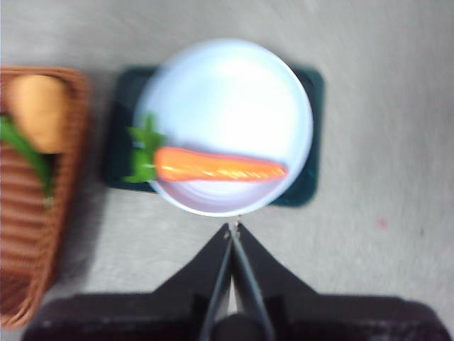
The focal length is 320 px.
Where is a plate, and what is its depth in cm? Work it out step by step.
Pixel: (225, 96)
Endpoints: (165, 144), (309, 104)
Size in pixels = √((309 − 165)² + (144 − 104)²) = 149 px
True size ≈ 16.9 cm
Depth = focal length × true size / size in pixels = 320 × 16.9 / 149 = 36.3 cm
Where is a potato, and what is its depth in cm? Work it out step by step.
Pixel: (38, 101)
Endpoints: (38, 75), (38, 150)
Size in pixels = 150 − 75 = 75 px
True size ≈ 8.5 cm
Depth = focal length × true size / size in pixels = 320 × 8.5 / 75 = 36.3 cm
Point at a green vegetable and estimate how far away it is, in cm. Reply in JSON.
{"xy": [10, 135], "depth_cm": 39.4}
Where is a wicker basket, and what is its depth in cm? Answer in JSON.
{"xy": [32, 229], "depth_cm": 39.7}
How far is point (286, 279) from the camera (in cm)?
8.6
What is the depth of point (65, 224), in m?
0.38
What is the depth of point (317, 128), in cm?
35.6
